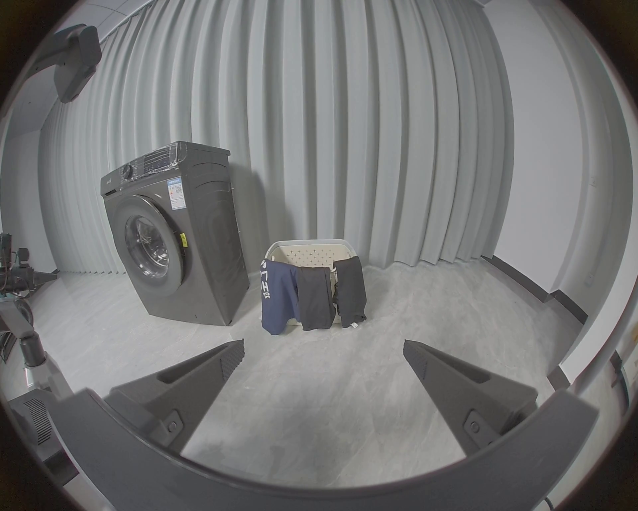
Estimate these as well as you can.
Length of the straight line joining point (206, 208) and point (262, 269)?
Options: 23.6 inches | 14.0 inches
14.0 inches
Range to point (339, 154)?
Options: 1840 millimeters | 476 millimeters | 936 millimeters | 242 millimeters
936 millimeters
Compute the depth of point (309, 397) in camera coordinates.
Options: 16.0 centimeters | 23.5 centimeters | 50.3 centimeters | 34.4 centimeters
50.3 centimeters
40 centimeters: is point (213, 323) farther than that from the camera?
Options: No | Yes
Yes
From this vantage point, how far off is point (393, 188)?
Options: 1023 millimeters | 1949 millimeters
1023 millimeters
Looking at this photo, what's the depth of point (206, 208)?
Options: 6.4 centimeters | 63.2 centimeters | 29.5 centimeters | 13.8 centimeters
63.2 centimeters
